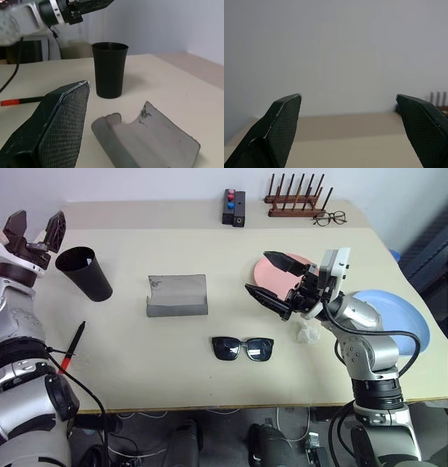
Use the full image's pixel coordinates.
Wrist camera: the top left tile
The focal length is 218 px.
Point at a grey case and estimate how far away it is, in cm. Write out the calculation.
Location: (146, 150)
Edges: (114, 165), (176, 125)
Span in the image = sqrt((176 - 114)**2 + (165 - 125)**2) = 74 px
Real span ~ 11.2 cm
Depth = focal length * real span / span in the image = 218 * 11.2 / 74 = 33.0 cm
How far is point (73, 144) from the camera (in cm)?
7.8
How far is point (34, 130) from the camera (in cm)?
6.1
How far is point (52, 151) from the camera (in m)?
0.064
